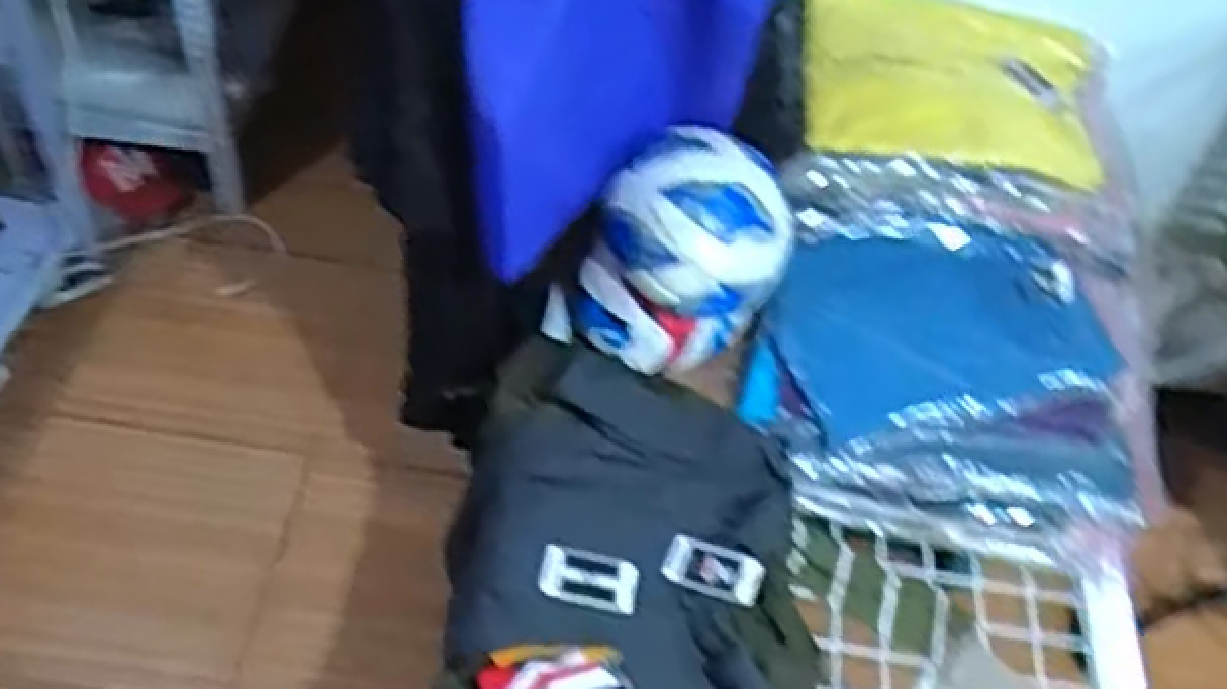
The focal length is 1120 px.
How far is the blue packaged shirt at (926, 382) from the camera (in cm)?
122.2
